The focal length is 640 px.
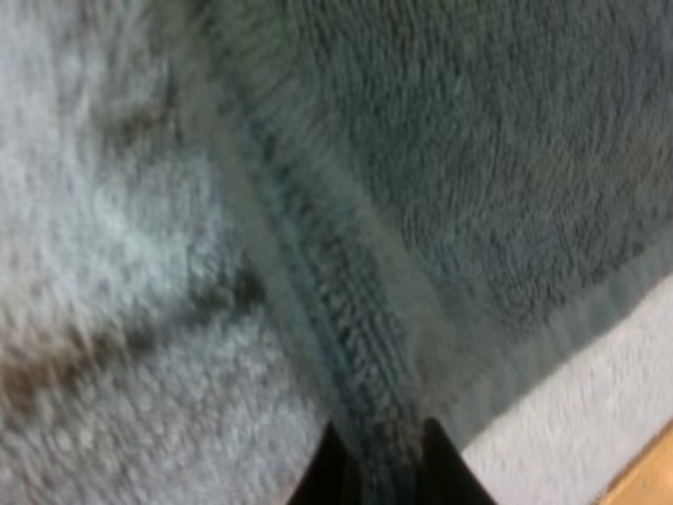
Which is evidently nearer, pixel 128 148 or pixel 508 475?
pixel 128 148

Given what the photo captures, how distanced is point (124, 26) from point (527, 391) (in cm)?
11.6

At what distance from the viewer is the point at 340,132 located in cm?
9.5

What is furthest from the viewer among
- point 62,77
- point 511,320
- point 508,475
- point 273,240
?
point 508,475

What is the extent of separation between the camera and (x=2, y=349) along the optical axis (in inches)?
2.99

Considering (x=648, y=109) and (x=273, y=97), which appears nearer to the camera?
(x=273, y=97)

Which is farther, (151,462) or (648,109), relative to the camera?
(648,109)

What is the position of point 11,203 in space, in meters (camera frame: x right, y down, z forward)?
(-0.038, -0.007, 0.072)

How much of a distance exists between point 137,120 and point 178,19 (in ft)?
0.042

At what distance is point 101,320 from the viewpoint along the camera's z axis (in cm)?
8.1

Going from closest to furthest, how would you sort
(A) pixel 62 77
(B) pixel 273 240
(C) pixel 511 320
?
(A) pixel 62 77
(B) pixel 273 240
(C) pixel 511 320

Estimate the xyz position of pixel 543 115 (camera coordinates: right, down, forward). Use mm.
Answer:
(36, -28, 120)

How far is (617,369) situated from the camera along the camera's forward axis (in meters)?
0.175

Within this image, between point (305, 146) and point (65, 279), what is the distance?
0.119ft

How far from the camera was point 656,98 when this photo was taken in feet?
0.478

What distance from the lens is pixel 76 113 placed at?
0.072 m

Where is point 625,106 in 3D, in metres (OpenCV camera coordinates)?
(0.058, -0.033, 0.136)

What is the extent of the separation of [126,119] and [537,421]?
0.399ft

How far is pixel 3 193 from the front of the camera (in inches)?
2.82

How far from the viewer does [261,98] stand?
85mm

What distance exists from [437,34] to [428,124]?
0.045 feet

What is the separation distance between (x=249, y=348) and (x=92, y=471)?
0.029 metres

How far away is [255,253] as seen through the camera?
0.091 m
